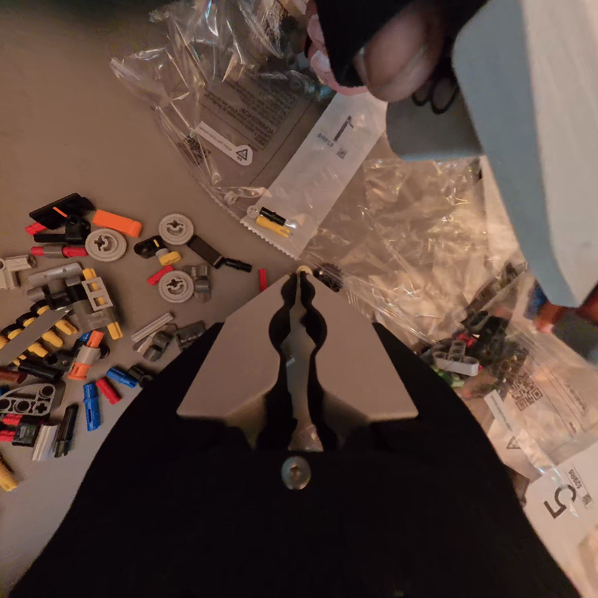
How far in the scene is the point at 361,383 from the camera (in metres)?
0.072

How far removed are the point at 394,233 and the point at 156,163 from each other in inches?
6.33

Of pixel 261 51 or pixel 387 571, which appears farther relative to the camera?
pixel 261 51

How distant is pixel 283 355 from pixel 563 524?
0.180m

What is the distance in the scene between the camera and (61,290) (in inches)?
5.13

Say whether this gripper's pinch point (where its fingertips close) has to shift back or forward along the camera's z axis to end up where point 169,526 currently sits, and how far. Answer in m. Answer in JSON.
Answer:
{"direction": "back", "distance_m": 0.110}

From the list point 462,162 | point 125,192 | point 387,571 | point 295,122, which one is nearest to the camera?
point 387,571

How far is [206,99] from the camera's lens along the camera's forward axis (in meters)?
0.160

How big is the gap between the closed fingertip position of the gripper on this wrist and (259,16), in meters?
0.166

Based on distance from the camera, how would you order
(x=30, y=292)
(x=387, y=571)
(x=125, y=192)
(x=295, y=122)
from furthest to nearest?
(x=295, y=122) → (x=125, y=192) → (x=30, y=292) → (x=387, y=571)

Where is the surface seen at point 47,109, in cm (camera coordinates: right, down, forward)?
(-14.2, -10.7, 14.2)

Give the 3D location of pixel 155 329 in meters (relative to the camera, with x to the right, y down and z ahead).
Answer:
(-0.082, 0.018, 0.143)

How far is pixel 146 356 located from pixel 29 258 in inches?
3.13

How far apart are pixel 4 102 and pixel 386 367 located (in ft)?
0.774

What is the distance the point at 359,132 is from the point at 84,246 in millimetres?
190

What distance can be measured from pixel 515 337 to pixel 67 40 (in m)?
0.321

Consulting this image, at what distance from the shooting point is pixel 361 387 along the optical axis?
0.071 meters

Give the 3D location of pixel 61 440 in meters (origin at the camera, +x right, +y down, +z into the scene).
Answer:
(-0.119, 0.071, 0.125)

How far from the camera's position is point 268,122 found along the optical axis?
0.168 metres

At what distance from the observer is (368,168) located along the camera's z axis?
0.181m

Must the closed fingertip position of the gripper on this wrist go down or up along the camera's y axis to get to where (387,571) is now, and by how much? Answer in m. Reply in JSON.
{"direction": "down", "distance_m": 0.056}

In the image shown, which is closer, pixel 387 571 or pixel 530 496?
pixel 387 571

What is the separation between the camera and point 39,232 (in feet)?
0.440

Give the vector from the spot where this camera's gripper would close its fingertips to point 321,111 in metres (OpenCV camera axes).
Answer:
(0.016, -0.117, 0.024)

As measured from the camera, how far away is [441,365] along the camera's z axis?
0.153 metres

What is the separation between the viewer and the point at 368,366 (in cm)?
7.7

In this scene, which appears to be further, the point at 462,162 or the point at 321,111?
the point at 462,162
